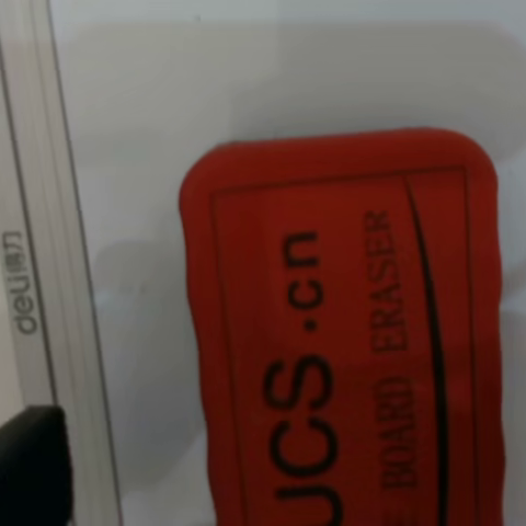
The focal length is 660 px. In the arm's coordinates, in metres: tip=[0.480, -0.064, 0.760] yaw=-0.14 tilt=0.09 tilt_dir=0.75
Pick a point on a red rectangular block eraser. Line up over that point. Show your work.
Red rectangular block eraser: at (343, 330)
Going straight down, the gripper lands at: (310, 428)
Offset right in the picture ≈ 0.006 m
Offset up in the picture ≈ 0.019 m
Picture right, in the arm's axes = (cos(yaw), sin(yaw)) = (cos(-0.14), sin(-0.14)) = (0.990, -0.140)
Picture up, in the arm's axes = (-sin(yaw), cos(yaw)) = (0.140, 0.990)
Move = offset right * picture right + offset up * picture up = 0.006 * (0.990, -0.140) + 0.019 * (0.140, 0.990) = (0.009, 0.018) m
Target = tip + move = (0.480, -0.064) + (0.009, 0.018) = (0.489, -0.046) m
Length of the move = sqrt(0.009^2 + 0.018^2) = 0.02012 m
Lined up before moving (within 0.02 m)? 0.02012 >= 0.02, so no
